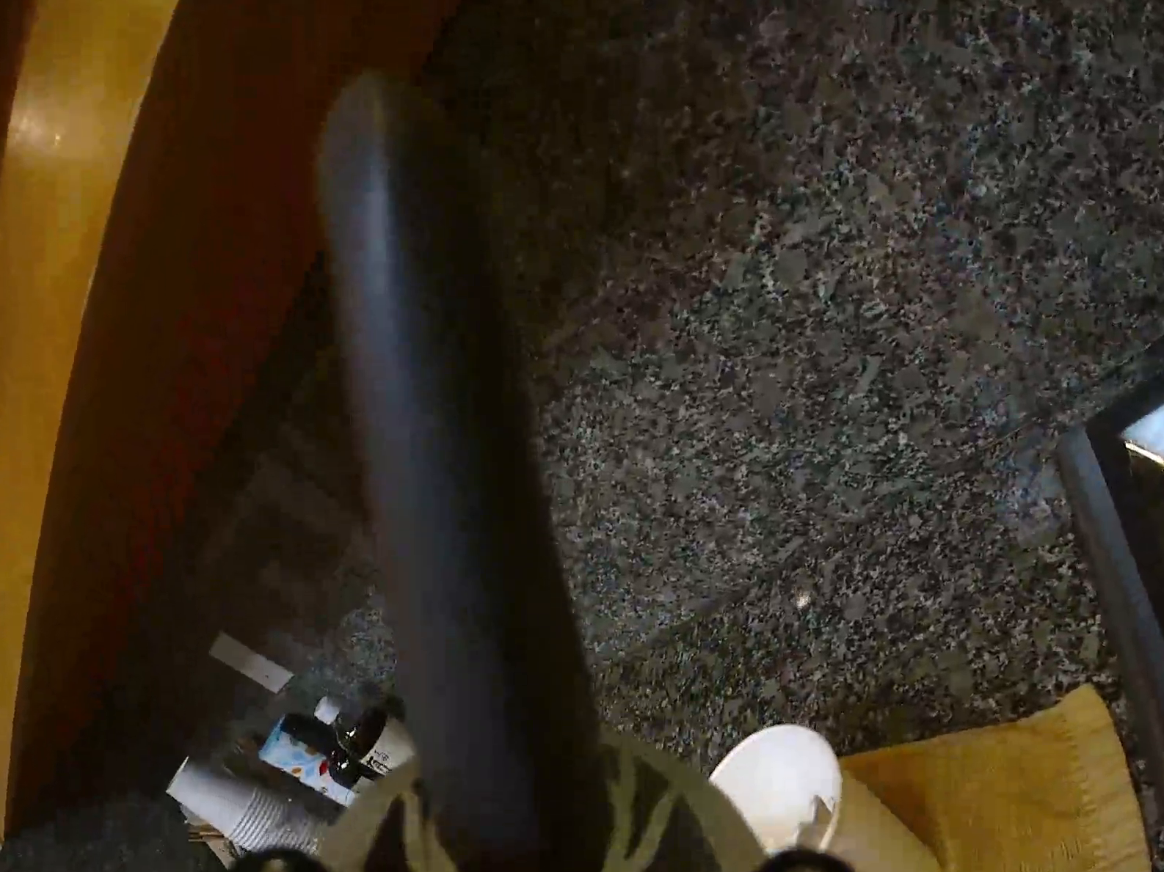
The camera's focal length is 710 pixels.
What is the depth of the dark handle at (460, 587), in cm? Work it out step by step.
Real size ≈ 2.1 cm
Endpoints: (386, 603), (559, 566)
Size in pixels = √((559 − 386)² + (603 − 566)²) = 177 px
Depth = focal length × real size / size in pixels = 710 × 2.1 / 177 = 8.4 cm
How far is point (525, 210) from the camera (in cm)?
45.8
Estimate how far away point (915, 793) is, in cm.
37.0
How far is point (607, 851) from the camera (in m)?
0.086
